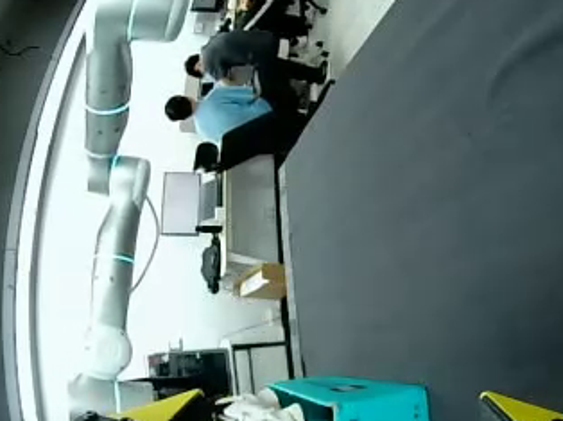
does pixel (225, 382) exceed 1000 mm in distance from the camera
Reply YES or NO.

YES

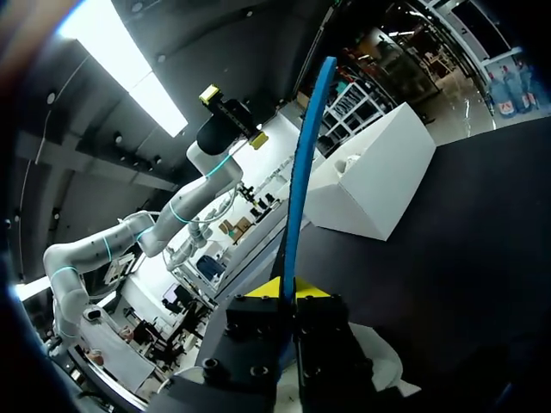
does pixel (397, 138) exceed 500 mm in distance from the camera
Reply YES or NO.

NO

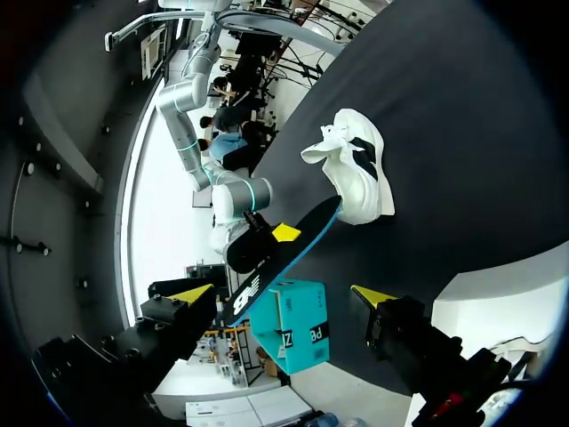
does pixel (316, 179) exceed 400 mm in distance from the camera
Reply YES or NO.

YES

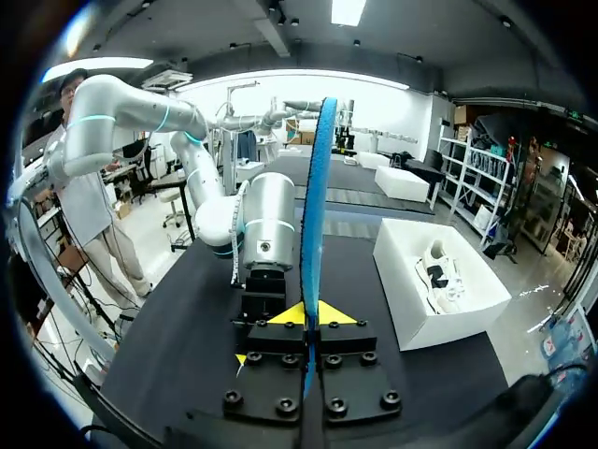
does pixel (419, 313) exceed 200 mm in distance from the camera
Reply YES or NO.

YES

